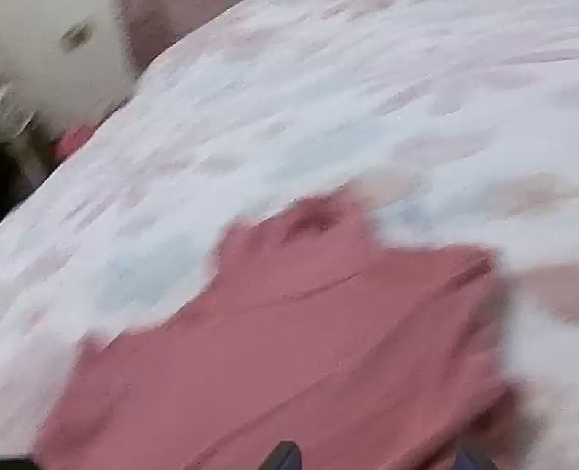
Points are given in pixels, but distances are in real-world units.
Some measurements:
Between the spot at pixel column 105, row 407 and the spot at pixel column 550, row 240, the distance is 34.7 cm.
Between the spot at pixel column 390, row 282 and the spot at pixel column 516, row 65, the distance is 44.5 cm.
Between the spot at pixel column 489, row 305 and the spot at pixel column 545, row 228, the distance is 8.4 cm.
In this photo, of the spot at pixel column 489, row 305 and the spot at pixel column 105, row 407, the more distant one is the spot at pixel column 105, row 407.
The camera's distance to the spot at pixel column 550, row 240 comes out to 33.9 cm.
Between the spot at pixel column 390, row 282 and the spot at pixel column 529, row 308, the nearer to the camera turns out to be the spot at pixel column 529, row 308.
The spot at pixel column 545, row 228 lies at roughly 35.3 cm from the camera.
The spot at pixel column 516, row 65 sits 64.2 cm from the camera.
